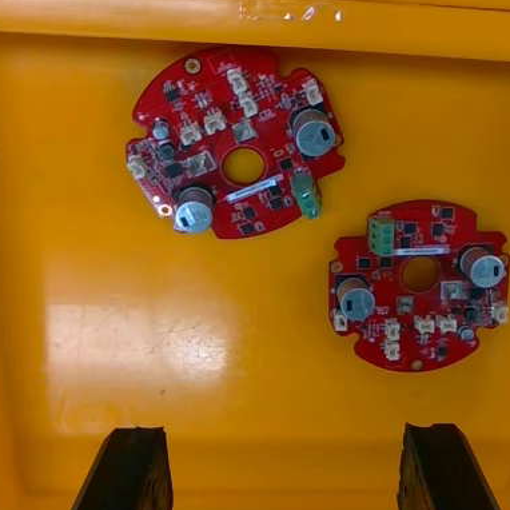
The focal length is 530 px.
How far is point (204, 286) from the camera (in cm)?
26.6
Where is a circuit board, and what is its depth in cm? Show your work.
Pixel: (378, 290)
Edges: (330, 286), (506, 286)
Size in the image = 506 - 330 = 176 px
True size ≈ 8.8 cm
Distance = focal length * true size / size in the image = 530 * 8.8 / 176 = 26.5 cm
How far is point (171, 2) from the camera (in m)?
0.157
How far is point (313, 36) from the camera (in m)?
0.162
